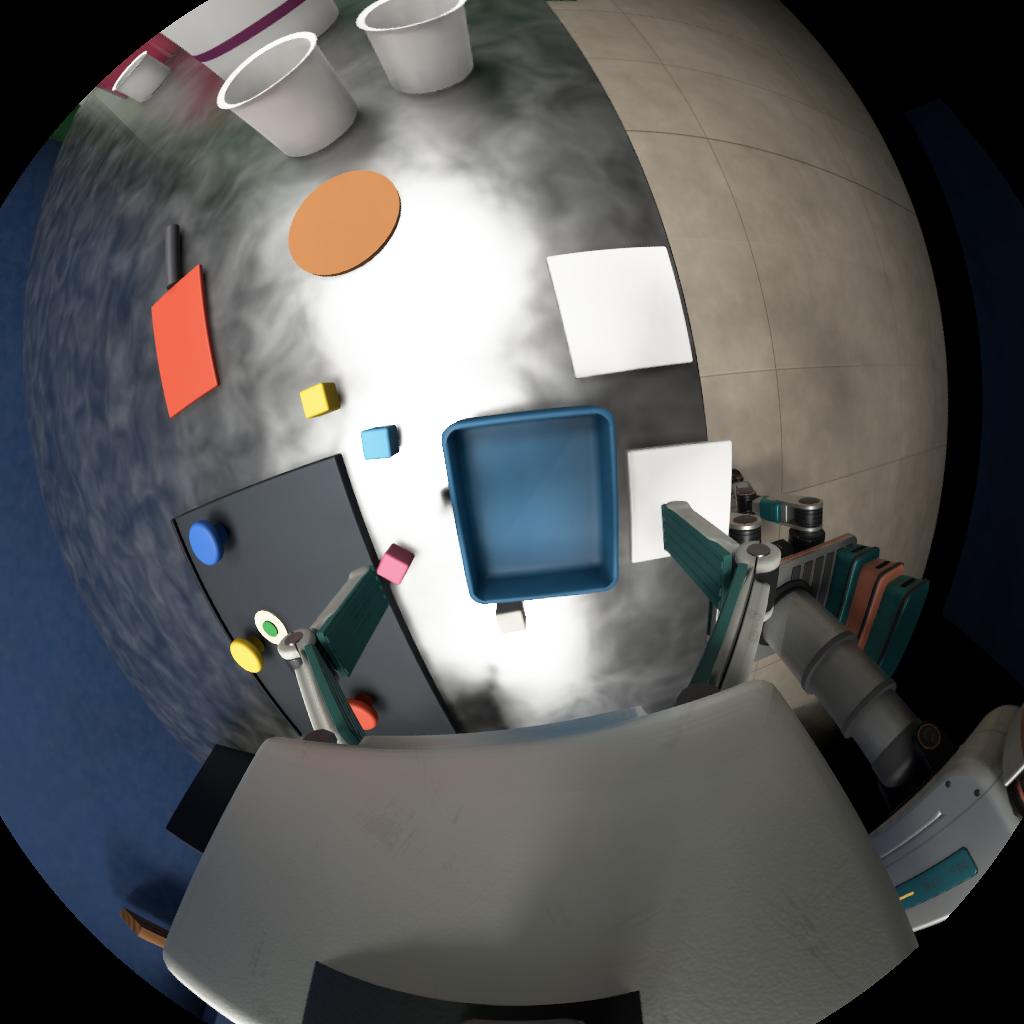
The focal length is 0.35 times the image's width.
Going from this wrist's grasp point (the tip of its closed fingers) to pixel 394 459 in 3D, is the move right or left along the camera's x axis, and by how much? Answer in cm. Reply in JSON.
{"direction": "left", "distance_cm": 8.4}

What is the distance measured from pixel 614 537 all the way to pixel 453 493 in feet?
0.34

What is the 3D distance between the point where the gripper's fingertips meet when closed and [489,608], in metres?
0.12

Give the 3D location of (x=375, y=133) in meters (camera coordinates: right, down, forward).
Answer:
(-0.104, -0.289, 0.148)

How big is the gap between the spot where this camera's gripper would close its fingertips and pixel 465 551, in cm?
6.0

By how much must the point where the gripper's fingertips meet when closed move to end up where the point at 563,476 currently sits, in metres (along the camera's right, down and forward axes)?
(0.031, -0.046, 0.066)

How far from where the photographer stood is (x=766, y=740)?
0.03m

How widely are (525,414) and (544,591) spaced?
116 millimetres

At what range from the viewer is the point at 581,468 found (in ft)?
0.77

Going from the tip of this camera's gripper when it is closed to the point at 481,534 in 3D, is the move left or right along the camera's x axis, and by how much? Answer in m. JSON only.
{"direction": "left", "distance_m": 0.024}

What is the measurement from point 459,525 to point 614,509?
94 millimetres

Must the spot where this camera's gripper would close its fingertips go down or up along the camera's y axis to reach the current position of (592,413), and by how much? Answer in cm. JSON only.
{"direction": "up", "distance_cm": 7.8}

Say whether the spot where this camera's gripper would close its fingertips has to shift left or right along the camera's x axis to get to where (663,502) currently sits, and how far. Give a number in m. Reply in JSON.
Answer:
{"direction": "right", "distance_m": 0.104}

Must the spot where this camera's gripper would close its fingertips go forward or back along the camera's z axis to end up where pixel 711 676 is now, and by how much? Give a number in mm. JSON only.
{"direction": "back", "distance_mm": 105}

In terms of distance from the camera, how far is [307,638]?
11.5 centimetres

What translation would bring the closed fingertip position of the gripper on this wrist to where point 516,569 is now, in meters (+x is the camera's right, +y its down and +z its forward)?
(0.000, 0.020, 0.089)

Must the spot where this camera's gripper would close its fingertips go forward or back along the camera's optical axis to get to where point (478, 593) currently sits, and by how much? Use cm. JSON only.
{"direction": "forward", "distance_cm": 6.8}

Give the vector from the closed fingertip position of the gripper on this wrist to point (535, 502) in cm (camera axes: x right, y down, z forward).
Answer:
(1.3, -2.9, 7.2)

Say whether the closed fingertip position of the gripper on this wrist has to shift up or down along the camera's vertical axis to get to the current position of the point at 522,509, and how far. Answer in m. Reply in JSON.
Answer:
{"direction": "up", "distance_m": 0.024}

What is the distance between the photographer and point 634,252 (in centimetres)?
18.1
